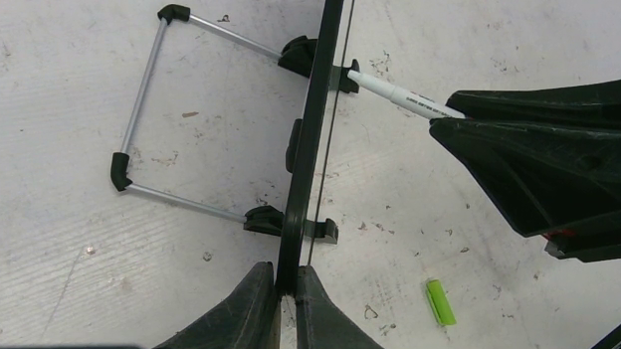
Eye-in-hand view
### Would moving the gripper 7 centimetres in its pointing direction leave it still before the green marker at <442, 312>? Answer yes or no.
Yes

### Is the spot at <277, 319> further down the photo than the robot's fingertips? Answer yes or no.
Yes

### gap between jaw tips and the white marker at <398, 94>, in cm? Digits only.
14.2

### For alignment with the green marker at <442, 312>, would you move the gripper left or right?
right

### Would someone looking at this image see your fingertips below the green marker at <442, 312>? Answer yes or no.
No

